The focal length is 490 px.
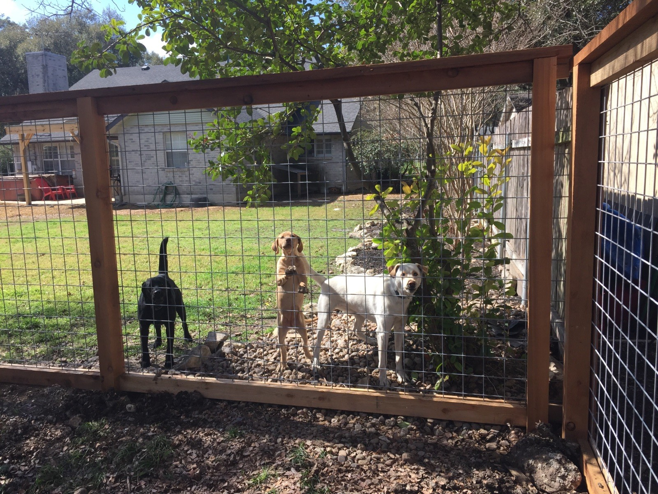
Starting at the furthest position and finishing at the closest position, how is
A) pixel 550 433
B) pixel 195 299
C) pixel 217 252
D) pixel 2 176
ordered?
pixel 217 252 → pixel 195 299 → pixel 2 176 → pixel 550 433

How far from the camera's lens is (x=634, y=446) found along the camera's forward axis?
8.99 ft

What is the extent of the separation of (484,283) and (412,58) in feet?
8.07

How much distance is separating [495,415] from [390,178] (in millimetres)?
1724

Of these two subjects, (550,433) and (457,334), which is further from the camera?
(457,334)

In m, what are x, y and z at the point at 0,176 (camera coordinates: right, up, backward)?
(-2.77, 0.60, -4.11)

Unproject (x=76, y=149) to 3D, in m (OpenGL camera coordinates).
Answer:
(-11.56, 4.48, -22.33)

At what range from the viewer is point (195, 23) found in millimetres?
4211

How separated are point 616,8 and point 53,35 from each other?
14.6m

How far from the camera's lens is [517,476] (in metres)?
2.68

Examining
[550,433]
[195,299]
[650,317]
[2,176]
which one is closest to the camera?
[550,433]

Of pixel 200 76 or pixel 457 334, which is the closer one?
pixel 457 334

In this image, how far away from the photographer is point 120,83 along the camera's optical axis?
2589cm

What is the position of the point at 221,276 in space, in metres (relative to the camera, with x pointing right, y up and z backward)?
(-1.71, -0.47, -7.72)

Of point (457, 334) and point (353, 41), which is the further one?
point (353, 41)

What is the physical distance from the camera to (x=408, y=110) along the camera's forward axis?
871 centimetres

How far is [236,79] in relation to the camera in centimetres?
327

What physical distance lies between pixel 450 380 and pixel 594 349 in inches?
50.6

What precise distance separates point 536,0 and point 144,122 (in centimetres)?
1472

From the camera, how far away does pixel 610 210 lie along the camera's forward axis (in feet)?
12.1

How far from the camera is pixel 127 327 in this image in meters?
5.38

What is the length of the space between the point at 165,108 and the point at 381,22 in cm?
213

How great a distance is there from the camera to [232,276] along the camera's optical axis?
309 inches
